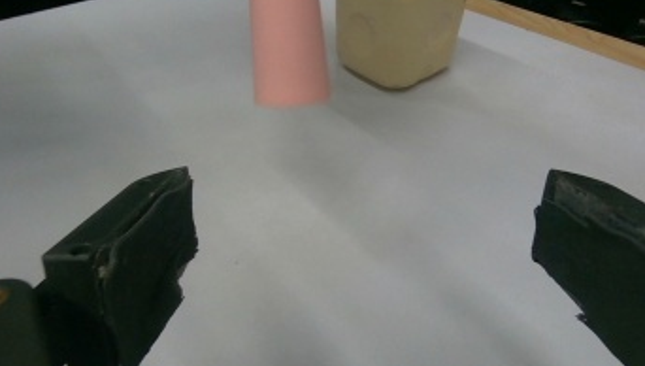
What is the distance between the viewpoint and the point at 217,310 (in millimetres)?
199

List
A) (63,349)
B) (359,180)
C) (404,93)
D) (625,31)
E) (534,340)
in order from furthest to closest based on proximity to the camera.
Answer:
(625,31) > (404,93) > (359,180) > (534,340) > (63,349)

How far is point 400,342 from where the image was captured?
18.6 cm

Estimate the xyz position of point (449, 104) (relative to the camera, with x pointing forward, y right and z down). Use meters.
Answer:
(0.316, 0.099, -0.061)

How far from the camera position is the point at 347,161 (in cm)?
27.3

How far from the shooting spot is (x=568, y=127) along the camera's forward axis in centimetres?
29.3

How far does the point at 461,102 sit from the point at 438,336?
0.194 meters

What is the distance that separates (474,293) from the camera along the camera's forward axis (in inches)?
7.95

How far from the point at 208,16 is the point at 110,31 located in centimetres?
10.3

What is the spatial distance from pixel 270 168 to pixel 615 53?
0.378m

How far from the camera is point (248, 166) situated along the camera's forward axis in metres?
0.271

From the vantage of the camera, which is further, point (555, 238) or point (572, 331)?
point (572, 331)

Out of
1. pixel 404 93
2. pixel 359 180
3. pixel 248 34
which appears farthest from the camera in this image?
pixel 248 34

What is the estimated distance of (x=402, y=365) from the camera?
0.179 m

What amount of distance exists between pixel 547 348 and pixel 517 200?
0.292 ft

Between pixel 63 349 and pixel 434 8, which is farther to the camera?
pixel 434 8

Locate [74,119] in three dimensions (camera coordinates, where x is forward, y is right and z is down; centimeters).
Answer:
(31.4, -19.2, -4.9)

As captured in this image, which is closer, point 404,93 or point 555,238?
point 555,238

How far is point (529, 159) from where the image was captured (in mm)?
270

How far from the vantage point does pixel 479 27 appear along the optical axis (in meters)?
0.413

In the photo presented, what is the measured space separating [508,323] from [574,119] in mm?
185

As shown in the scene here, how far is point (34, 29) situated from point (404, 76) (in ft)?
1.325

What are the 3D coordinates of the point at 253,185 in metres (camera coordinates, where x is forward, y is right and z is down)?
(0.258, -0.043, 0.002)
